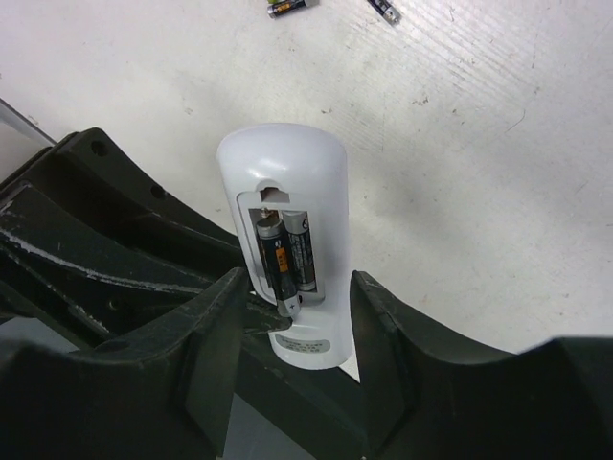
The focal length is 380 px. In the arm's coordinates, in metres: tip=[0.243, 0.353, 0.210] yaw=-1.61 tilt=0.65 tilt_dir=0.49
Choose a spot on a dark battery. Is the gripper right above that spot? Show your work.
Dark battery: pixel (294, 219)
Where the gripper would land: (297, 275)
Offset right in the picture ≈ 0.003 m
Offset up in the picture ≈ 0.026 m
Picture right, in the arm's axes = (cos(yaw), sin(yaw)) = (cos(-1.61), sin(-1.61)) = (-0.039, -0.999)
Picture up, in the arm's axes = (-sin(yaw), cos(yaw)) = (0.999, -0.039)
Move = offset right × picture right + offset up × picture up = 0.003 × (-0.039, -0.999) + 0.026 × (0.999, -0.039) = (0.026, -0.004) m
Goal = tip + move = (0.243, 0.353) + (0.026, -0.004) = (0.269, 0.349) m
Distance to move = √(0.026² + (-0.004)²) = 0.026 m
Lined up (within 0.02 m)? 0.026 ≥ 0.02, so no
